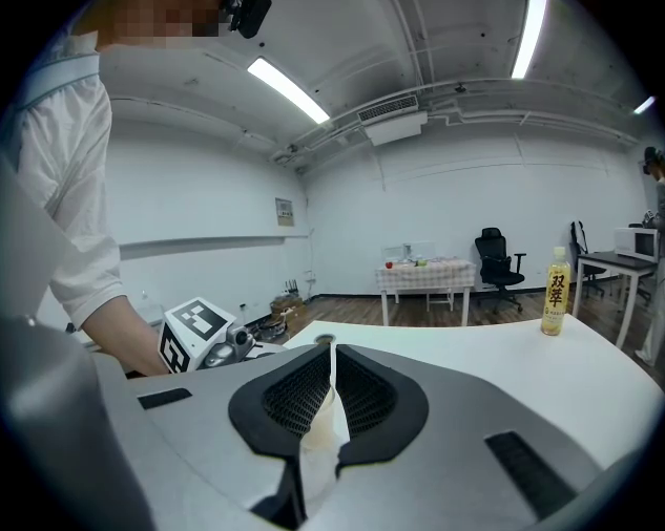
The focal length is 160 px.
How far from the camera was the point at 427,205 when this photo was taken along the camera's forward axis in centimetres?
228.8

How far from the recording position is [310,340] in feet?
1.50

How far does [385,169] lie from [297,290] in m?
2.75

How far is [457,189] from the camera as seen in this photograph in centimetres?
199.3

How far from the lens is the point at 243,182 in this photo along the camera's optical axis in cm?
216.6

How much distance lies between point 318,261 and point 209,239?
7.097 feet

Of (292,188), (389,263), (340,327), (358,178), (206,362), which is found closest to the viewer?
(206,362)

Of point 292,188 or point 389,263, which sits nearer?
point 389,263

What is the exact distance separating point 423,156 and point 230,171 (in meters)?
3.14

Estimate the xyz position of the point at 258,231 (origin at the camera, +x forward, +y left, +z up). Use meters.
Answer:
(2.438, 1.208, 0.561)

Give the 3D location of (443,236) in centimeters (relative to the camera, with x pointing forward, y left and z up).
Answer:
(222.7, -179.5, 46.6)

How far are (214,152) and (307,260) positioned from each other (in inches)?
102.92

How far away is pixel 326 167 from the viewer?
3.08 m

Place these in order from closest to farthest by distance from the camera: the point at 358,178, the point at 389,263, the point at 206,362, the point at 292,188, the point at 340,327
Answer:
the point at 206,362 < the point at 340,327 < the point at 389,263 < the point at 358,178 < the point at 292,188

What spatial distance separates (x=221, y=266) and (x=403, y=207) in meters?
3.01

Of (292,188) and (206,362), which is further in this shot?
(292,188)

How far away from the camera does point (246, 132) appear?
5.334 feet

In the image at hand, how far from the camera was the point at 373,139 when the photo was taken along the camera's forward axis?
2149 millimetres

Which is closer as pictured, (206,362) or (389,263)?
(206,362)

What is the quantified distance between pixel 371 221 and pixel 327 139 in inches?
66.19

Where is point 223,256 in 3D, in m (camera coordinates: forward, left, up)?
(2.003, 1.559, 0.127)

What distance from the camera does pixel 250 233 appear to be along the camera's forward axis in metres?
2.31

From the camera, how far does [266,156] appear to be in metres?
2.50
